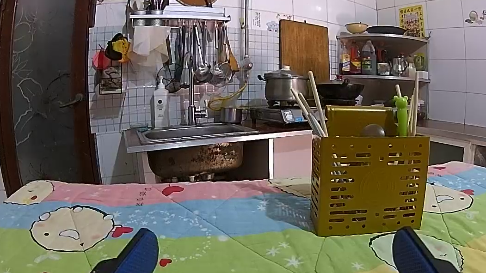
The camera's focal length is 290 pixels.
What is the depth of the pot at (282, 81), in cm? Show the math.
Real size ≈ 24.6 cm
Edge pixels: (264, 90), (308, 79)
Size in pixels = √((308 - 264)² + (90 - 79)²) = 45 px
Distance from the camera = focal length · real size / size in pixels = 290 · 24.6 / 45 = 158.5 cm
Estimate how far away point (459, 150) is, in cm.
133.7
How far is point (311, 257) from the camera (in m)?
0.303
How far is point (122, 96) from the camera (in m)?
1.417
